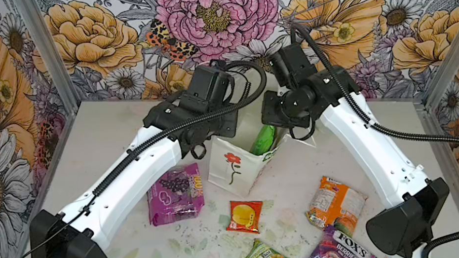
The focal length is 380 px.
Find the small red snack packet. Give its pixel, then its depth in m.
(245, 216), 0.946 m
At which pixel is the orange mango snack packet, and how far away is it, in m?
(335, 203), 0.953 m
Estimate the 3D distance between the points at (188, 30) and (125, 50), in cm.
20.0
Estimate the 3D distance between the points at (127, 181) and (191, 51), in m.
0.69
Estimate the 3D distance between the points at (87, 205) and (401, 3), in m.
0.95
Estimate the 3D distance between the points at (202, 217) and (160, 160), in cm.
47.3
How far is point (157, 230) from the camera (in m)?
0.94
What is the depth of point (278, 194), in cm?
101.7
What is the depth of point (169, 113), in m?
0.57
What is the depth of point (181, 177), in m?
0.97
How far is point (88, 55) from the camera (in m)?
1.12
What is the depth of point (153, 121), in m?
0.56
